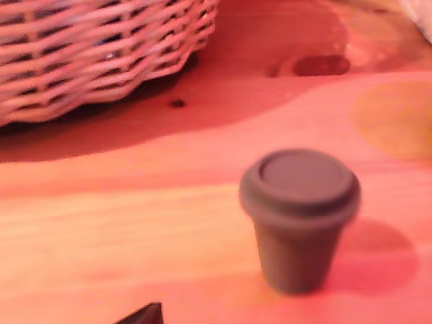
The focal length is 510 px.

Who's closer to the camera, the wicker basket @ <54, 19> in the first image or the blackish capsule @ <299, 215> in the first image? blackish capsule
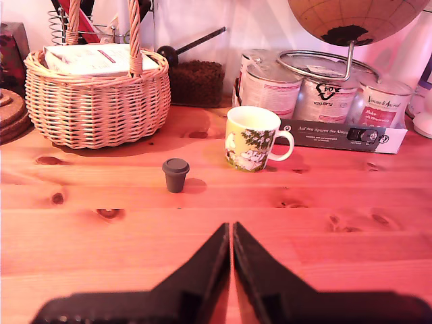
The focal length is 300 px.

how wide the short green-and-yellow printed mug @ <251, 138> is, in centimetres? 10.1
